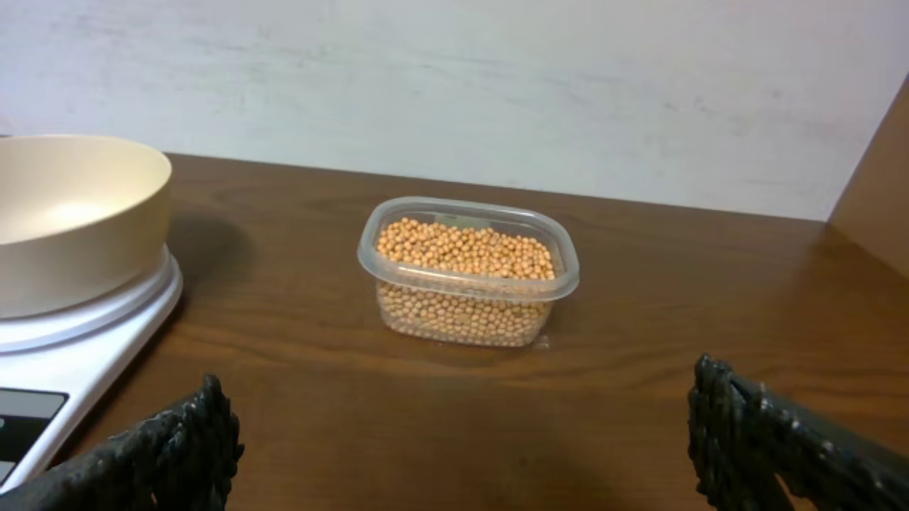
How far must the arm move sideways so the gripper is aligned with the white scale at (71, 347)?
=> About 0.230 m to the left.
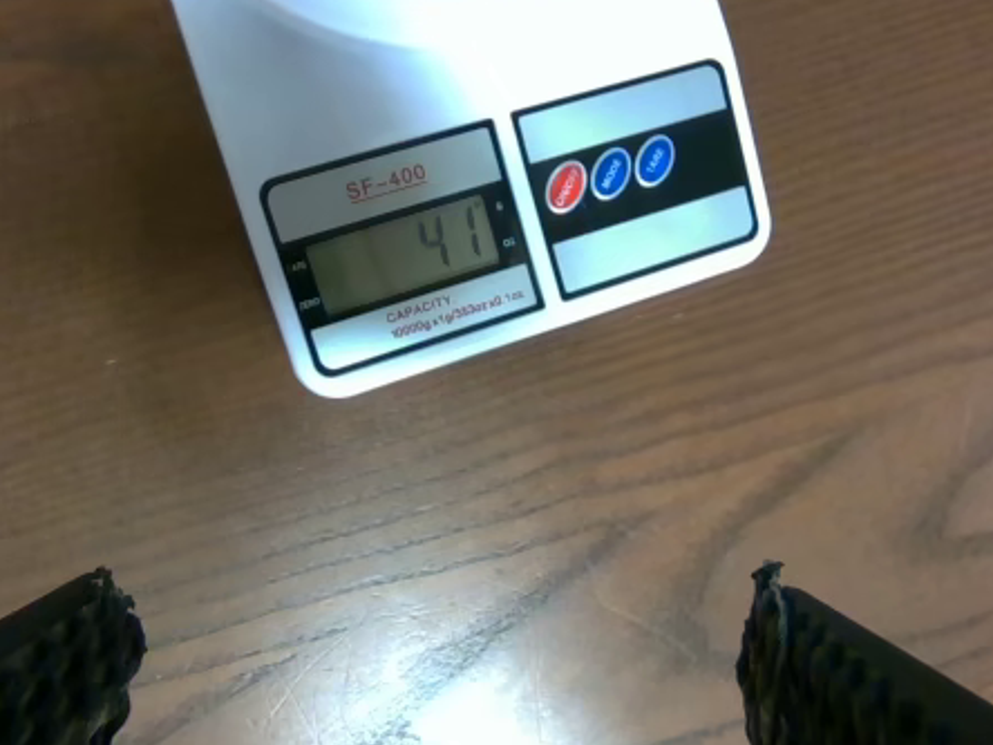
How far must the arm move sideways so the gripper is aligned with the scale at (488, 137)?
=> About 0.012 m to the right.
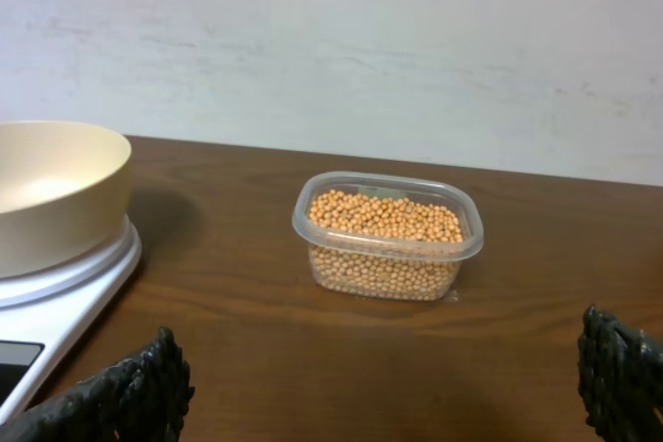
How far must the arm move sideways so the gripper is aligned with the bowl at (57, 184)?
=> About 0.288 m to the left.
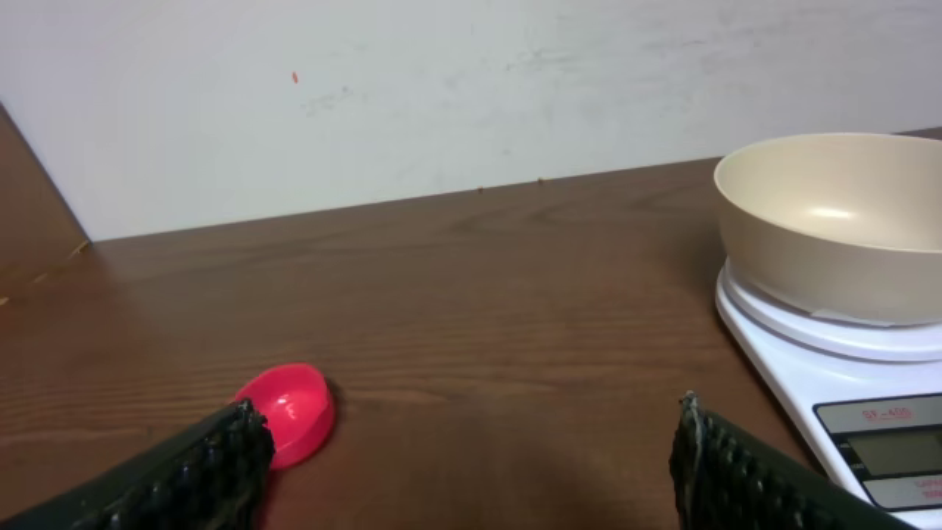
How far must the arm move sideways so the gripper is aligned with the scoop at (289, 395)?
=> About 0.120 m to the left.
